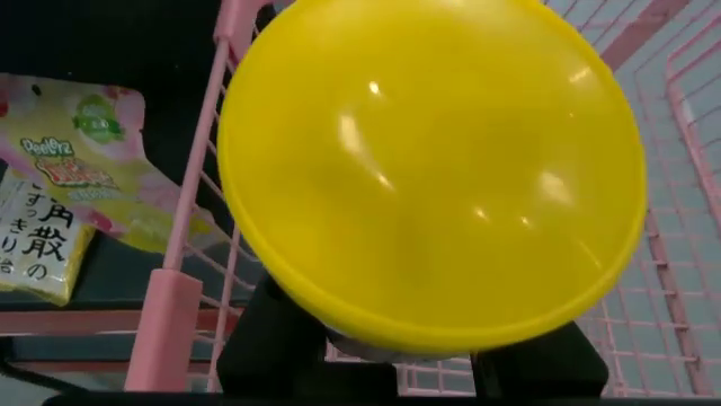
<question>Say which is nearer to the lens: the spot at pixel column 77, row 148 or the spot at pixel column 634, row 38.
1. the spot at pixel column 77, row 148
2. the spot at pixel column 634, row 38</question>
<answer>1. the spot at pixel column 77, row 148</answer>
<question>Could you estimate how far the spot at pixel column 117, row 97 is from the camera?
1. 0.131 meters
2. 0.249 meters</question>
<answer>2. 0.249 meters</answer>
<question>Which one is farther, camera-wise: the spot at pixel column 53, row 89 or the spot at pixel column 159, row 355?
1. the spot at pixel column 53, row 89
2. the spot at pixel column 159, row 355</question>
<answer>1. the spot at pixel column 53, row 89</answer>
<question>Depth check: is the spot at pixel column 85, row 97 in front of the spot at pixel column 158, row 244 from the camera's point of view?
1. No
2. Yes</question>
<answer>2. Yes</answer>
